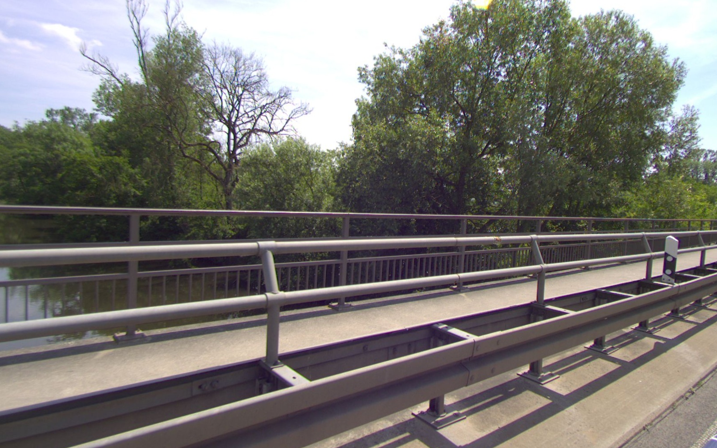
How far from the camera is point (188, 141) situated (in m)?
43.7

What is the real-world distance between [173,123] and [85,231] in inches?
847

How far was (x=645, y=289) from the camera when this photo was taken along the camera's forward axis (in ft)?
18.3

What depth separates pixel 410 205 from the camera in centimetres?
2525

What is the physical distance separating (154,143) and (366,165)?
32.0 metres

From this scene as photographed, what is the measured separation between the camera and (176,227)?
205 feet

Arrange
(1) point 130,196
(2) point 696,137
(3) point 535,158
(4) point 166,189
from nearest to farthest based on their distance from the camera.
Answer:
(3) point 535,158
(2) point 696,137
(4) point 166,189
(1) point 130,196

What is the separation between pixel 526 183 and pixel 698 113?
8.31 m

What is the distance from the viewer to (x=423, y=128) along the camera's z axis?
55.3ft

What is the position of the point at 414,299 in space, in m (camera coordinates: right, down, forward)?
(3.32, 4.34, 26.32)

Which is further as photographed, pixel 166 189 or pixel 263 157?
pixel 166 189

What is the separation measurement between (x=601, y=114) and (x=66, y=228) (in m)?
62.5

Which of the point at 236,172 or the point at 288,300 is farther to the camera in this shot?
the point at 288,300

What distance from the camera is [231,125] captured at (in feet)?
140

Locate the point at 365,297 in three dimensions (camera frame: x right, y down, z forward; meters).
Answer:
(0.44, 4.52, 28.10)

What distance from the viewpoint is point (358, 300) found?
32355mm

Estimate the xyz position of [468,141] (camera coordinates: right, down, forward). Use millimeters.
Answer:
(5773, -4148, 22943)

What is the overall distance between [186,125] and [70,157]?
18.2 m

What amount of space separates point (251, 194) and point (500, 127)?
15.3 meters

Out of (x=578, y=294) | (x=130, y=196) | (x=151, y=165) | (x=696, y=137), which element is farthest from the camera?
(x=130, y=196)

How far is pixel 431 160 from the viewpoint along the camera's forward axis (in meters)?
16.7

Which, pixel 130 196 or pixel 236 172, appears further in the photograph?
pixel 130 196

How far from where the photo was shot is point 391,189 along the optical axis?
18.8 meters
